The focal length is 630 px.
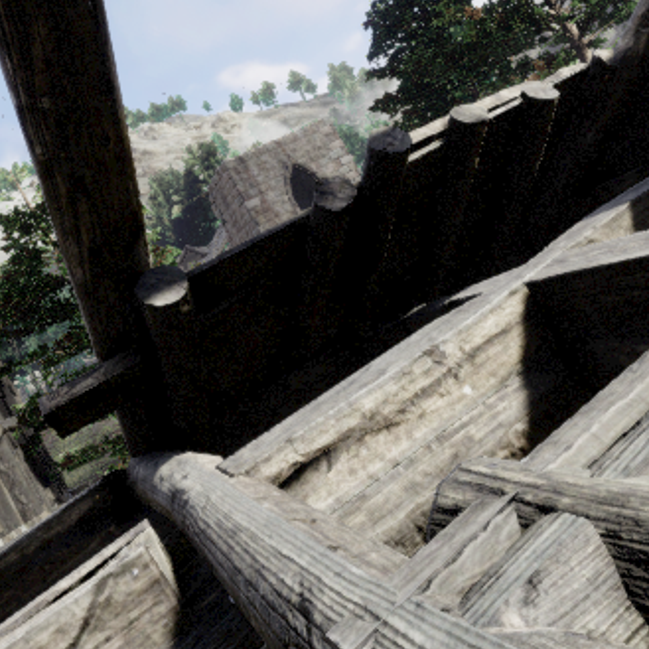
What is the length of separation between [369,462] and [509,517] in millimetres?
1839

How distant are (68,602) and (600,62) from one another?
532 centimetres

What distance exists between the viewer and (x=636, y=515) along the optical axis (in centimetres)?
126

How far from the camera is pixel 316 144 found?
29169 mm

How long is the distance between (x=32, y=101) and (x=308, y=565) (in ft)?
6.86

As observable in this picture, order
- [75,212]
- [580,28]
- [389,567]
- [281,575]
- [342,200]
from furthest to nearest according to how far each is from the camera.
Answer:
[580,28], [342,200], [75,212], [281,575], [389,567]

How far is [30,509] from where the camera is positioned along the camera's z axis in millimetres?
12516

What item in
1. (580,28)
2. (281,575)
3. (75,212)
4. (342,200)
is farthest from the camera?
(580,28)

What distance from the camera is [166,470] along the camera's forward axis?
13.0 feet

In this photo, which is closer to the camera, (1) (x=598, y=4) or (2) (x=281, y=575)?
(2) (x=281, y=575)

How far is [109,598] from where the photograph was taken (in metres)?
2.83

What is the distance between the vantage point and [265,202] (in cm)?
2794

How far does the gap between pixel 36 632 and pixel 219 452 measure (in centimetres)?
284

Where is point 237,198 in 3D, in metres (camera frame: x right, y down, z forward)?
(-3.95, -5.84, 27.90)

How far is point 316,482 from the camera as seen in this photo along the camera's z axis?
3.24m

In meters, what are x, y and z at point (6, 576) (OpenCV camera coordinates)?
(-2.27, 1.73, 4.87)

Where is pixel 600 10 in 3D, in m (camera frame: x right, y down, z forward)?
(4.95, -5.62, 10.54)

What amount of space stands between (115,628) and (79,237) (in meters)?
1.74

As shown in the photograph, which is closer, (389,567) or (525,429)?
(389,567)

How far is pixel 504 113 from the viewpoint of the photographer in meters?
4.84

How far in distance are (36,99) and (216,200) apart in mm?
29049

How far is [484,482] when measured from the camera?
1677 mm

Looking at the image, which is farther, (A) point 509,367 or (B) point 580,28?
(B) point 580,28
